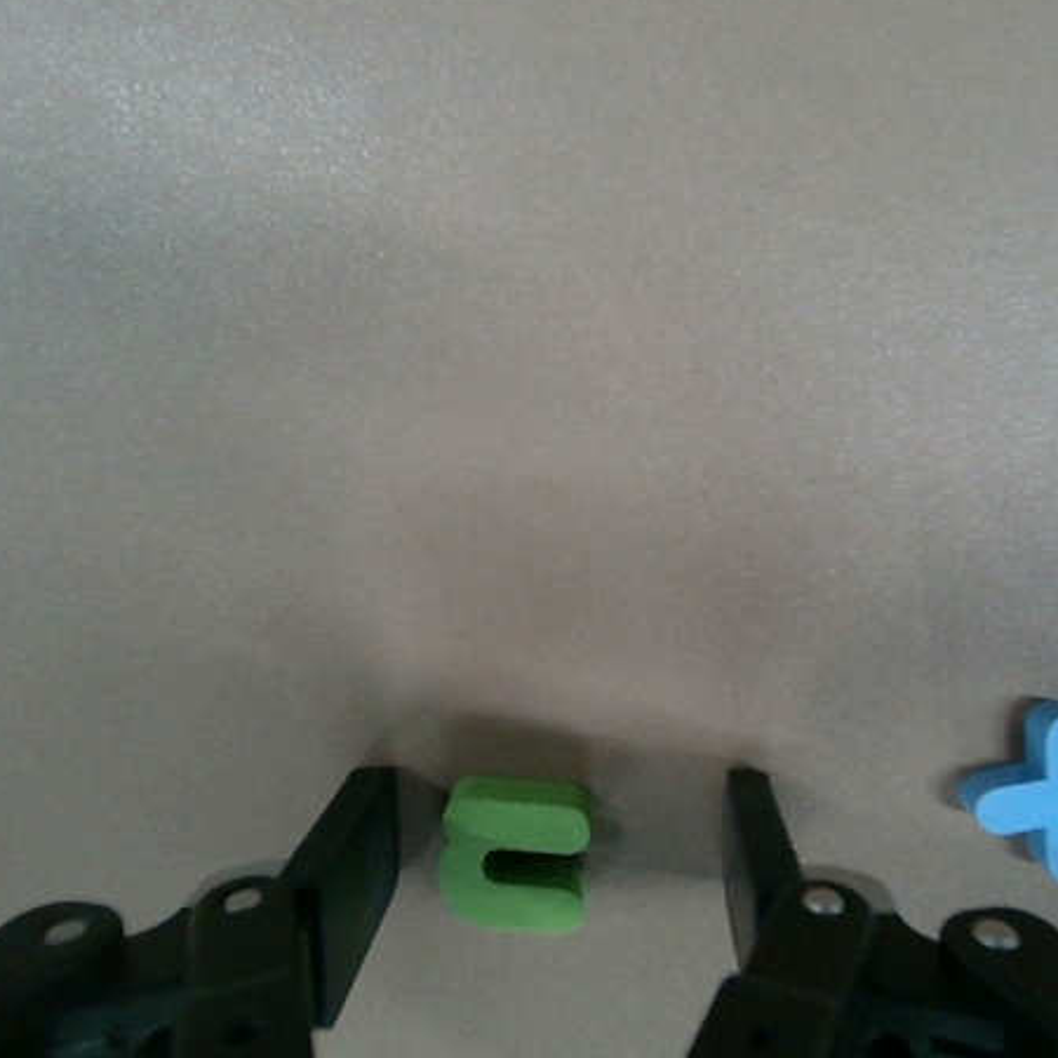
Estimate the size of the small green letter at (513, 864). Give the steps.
Actual size ~ 2.4 cm
Opposite edges: (509, 930), (520, 780)
Size in the image = sqrt((520 - 509)**2 + (930 - 780)**2) = 150 px
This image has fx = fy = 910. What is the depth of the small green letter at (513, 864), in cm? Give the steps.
Depth = focal length * actual size / size in the image = 910 * 2.4 / 150 = 14.6 cm
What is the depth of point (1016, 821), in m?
0.147
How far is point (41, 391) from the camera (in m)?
0.142
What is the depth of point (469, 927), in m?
0.157
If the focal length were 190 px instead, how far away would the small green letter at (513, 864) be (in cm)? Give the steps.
Depth = focal length * actual size / size in the image = 190 * 2.4 / 150 = 3.0 cm
